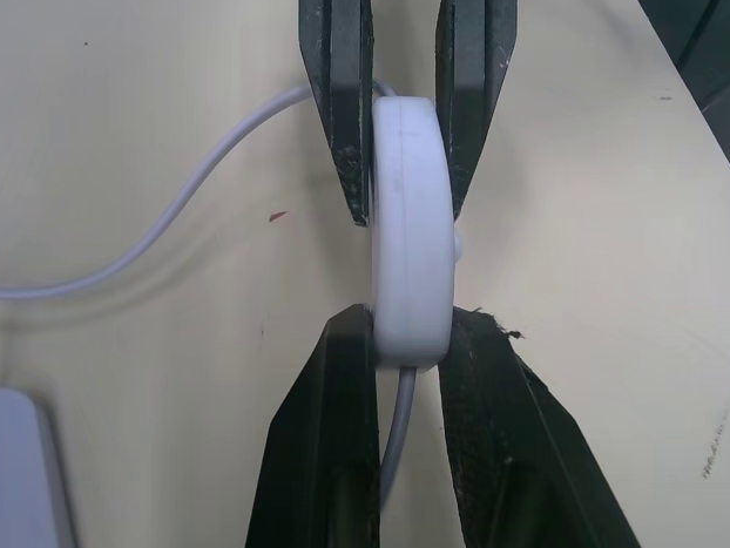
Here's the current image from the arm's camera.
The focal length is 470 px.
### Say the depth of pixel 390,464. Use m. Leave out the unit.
0.088

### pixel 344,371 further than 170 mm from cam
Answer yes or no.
No.

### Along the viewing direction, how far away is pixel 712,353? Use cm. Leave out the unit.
13.2

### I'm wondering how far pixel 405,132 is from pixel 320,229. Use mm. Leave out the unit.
86

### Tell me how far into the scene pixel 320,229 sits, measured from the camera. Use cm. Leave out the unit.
16.8

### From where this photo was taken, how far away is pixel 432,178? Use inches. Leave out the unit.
3.2

